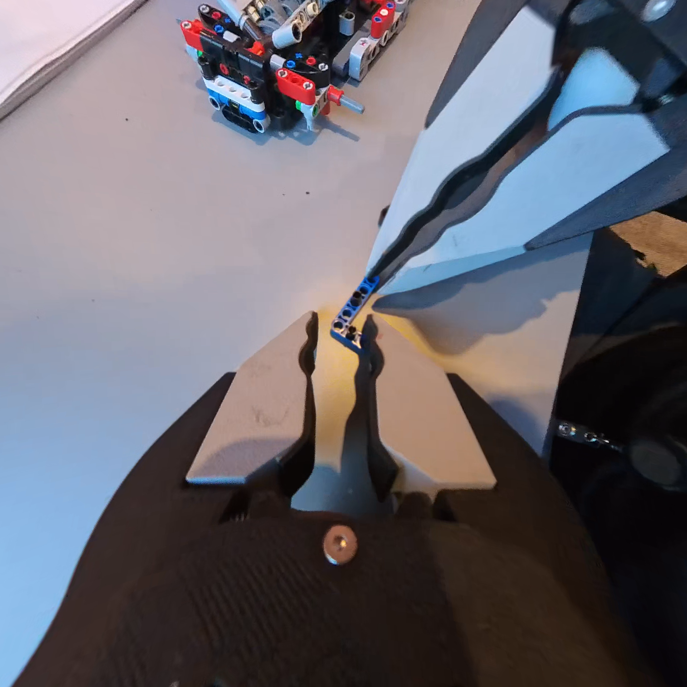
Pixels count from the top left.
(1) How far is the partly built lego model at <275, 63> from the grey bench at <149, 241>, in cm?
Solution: The distance is about 12.2 centimeters.
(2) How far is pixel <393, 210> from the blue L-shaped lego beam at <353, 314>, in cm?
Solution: The distance is about 5.3 centimeters.
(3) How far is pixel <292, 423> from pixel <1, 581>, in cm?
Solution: The distance is about 15.8 centimeters.
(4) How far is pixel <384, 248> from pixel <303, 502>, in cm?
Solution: The distance is about 12.4 centimeters.
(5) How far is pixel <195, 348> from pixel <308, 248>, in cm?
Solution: The distance is about 8.2 centimeters.
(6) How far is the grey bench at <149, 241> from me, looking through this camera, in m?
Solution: 0.161 meters from the camera.
